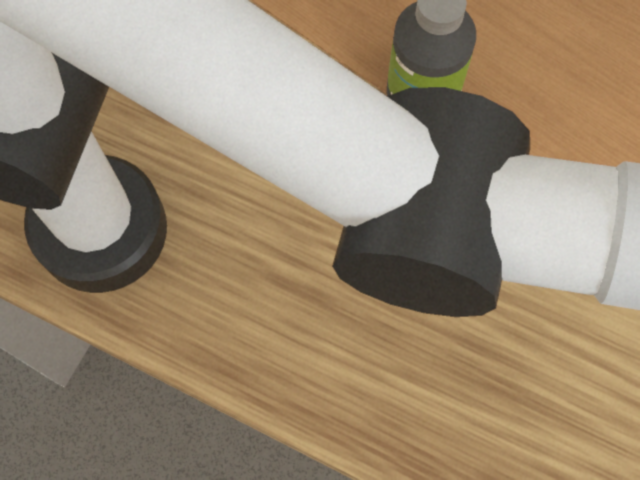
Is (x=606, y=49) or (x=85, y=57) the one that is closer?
(x=85, y=57)

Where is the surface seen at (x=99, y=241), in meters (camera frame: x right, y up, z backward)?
(-0.140, -0.001, -0.549)

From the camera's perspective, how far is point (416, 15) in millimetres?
543

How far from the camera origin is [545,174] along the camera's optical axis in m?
0.340

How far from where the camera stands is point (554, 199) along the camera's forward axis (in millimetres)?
334

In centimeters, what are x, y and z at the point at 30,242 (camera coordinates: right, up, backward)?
(-18.8, -0.2, -56.5)

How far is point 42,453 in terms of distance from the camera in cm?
145.4

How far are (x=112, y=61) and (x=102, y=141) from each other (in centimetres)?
34.8

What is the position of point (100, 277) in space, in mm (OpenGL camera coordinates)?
(-141, -24, -558)

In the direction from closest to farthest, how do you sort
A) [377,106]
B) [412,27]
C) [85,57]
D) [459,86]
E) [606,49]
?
[85,57], [377,106], [412,27], [459,86], [606,49]

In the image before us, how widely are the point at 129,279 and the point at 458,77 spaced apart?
257 mm

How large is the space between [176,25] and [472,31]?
0.316m

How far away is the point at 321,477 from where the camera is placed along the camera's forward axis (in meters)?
1.439

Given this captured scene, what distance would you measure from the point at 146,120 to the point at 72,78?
0.682 ft

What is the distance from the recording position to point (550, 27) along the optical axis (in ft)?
2.149

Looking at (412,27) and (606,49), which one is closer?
(412,27)

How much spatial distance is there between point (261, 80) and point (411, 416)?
318 millimetres

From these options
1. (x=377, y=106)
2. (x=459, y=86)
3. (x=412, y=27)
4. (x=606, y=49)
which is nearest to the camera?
(x=377, y=106)

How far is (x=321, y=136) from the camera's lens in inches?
12.36

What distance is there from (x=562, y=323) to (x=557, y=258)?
10.15 inches

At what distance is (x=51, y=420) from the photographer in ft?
4.832

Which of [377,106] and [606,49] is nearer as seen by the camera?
[377,106]

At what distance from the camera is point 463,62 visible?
56.2cm
